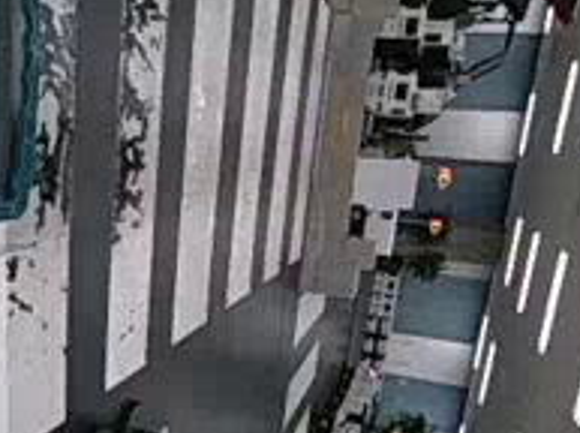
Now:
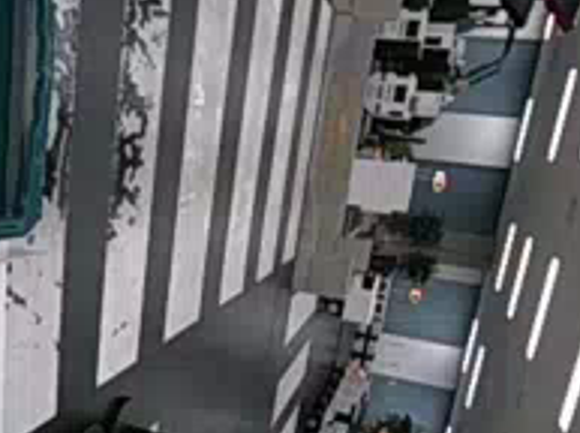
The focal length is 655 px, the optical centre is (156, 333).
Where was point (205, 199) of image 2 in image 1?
[209, 201]
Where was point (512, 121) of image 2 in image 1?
[515, 116]
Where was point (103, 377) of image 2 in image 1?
[112, 381]
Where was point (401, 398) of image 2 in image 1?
[413, 397]
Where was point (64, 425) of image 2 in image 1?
[74, 429]
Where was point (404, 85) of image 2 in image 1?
[405, 83]
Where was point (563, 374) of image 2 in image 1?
[576, 368]
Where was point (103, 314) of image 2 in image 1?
[110, 318]
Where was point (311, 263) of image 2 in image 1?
[318, 263]
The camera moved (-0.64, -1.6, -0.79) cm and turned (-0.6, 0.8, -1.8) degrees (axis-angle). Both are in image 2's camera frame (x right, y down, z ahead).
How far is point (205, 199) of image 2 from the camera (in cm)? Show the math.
Match in image 1: (209, 201)
Lens distortion: small
Without the rotation = (209, 201) rotated by (0.6, -0.8, 1.8) degrees = (204, 196)
Disparity in y = 196 − 199 = -3 px, too small to triangulate
Estimated depth ≈ 357.5 cm
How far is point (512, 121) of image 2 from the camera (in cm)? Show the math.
Match in image 1: (515, 116)
Lens distortion: small
Without the rotation = (515, 116) rotated by (0.6, -0.8, 1.8) degrees = (511, 121)
Disparity in x = 511 − 512 = -1 px, too small to triangulate
Estimated depth ≈ 1358.1 cm
